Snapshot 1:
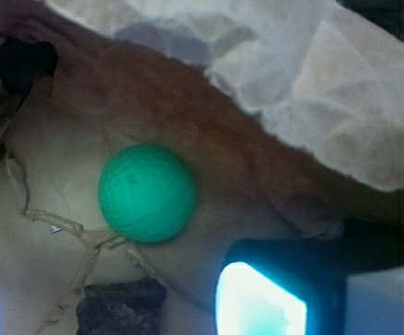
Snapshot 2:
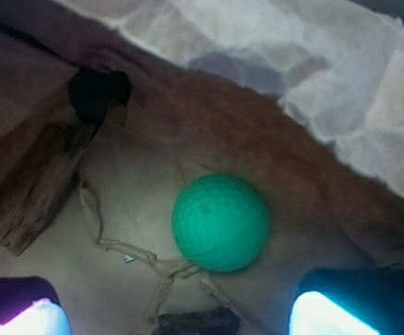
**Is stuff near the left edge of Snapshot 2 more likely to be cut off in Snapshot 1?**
Yes.

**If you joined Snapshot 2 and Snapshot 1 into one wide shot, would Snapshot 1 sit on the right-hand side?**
Yes.

